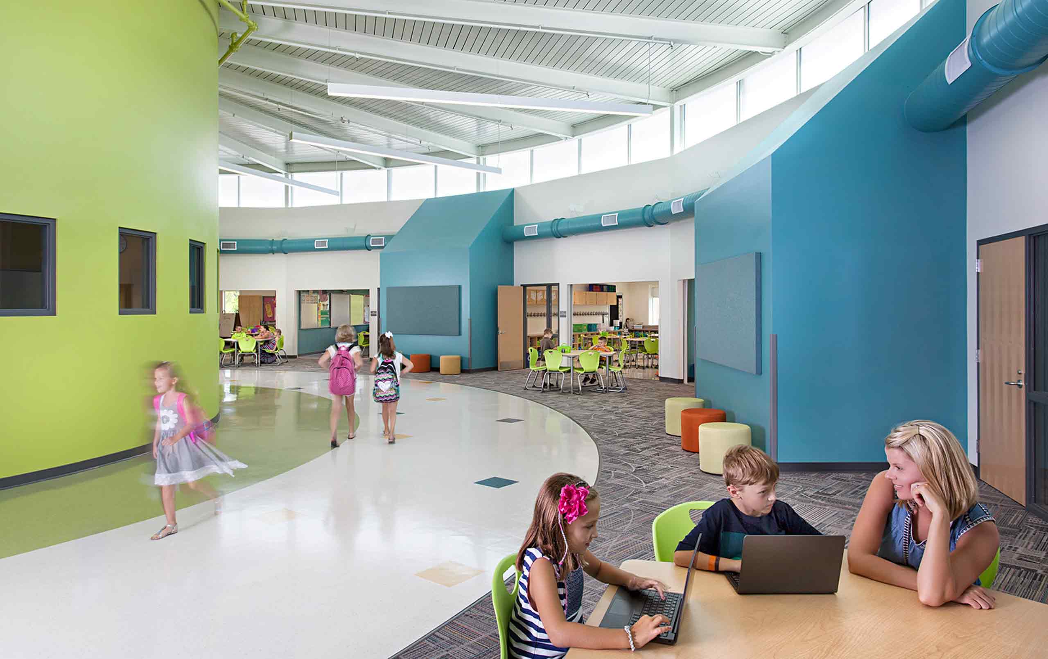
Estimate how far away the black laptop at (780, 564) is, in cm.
172.0
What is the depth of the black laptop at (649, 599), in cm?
170.0
